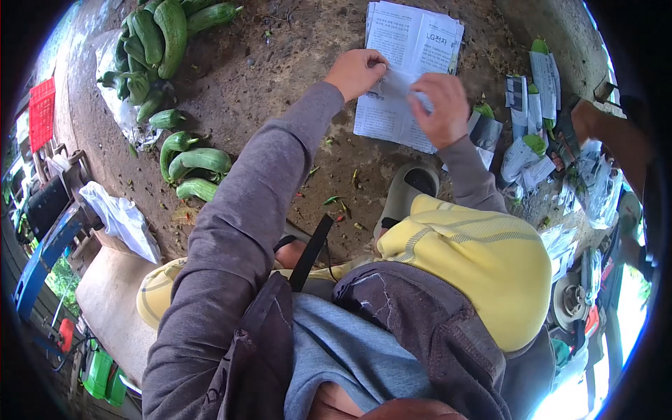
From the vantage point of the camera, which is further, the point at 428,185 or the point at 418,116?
the point at 428,185

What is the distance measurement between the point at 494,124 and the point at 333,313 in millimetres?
427

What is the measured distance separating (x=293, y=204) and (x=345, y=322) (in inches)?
16.05

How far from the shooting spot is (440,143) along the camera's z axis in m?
0.28

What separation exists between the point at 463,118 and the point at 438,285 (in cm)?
24.8

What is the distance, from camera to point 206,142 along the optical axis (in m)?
0.46

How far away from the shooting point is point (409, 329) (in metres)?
0.11

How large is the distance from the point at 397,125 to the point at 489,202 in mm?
223

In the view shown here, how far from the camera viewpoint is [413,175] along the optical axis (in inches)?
16.65

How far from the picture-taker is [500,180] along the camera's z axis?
0.40 metres

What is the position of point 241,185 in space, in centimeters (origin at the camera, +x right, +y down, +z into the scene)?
(-9.8, -2.7, 21.4)

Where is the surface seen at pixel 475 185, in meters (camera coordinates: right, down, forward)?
(0.210, -0.038, 0.266)

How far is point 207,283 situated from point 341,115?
14.53 inches

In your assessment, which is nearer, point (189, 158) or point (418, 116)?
point (418, 116)

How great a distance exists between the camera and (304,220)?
1.892 feet

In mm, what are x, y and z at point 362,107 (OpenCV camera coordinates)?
(56, -200, 377)

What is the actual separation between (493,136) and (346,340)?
16.99 inches

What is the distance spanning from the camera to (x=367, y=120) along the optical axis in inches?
15.22

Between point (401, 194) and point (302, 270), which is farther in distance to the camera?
point (401, 194)

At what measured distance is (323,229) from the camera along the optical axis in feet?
1.30

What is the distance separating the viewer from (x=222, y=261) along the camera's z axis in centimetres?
18.7
